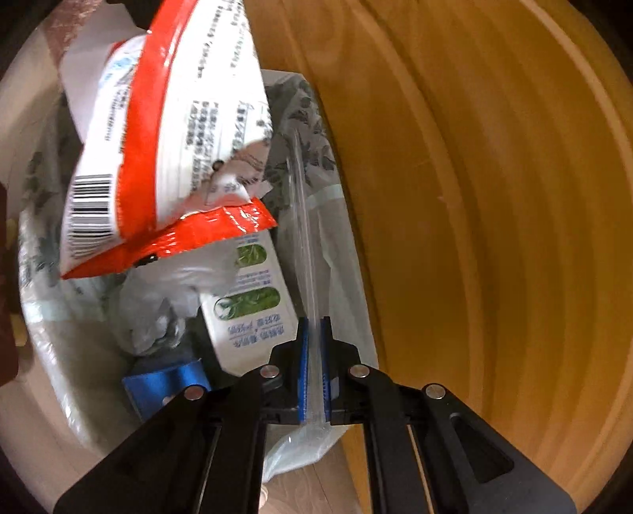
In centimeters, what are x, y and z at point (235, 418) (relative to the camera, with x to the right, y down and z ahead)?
(-2.0, 4.0, 5.1)

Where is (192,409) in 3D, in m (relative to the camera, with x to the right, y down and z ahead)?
(-0.035, 0.042, 0.053)

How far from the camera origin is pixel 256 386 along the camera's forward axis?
64 mm

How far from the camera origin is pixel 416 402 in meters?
0.063

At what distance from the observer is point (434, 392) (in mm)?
61

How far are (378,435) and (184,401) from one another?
55 millimetres

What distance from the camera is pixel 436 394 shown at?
6.0 cm

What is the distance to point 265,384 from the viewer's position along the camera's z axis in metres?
0.066

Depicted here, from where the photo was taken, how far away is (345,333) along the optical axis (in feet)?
0.443

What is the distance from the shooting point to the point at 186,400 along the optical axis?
0.183 feet

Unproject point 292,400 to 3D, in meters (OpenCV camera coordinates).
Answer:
(-0.007, 0.041, 0.064)

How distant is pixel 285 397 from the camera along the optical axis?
6.5cm

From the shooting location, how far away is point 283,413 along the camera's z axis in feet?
0.199
